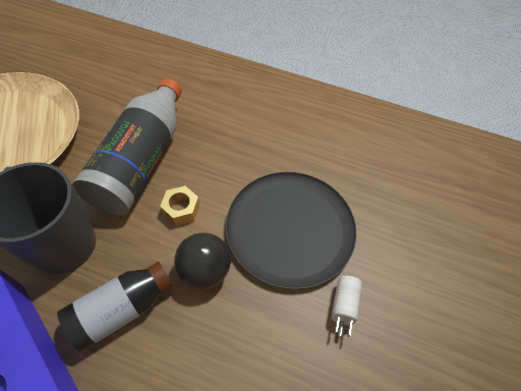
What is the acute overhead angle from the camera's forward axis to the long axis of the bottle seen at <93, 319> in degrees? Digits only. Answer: 51
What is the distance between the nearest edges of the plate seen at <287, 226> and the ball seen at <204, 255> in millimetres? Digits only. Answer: 10
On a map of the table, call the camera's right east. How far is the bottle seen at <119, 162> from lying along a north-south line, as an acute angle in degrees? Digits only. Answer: 14
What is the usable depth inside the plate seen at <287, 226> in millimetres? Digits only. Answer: 8
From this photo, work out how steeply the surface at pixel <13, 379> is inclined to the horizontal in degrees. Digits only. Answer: 0
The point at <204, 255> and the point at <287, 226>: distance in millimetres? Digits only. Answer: 121
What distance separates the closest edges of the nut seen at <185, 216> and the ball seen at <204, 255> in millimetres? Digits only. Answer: 35
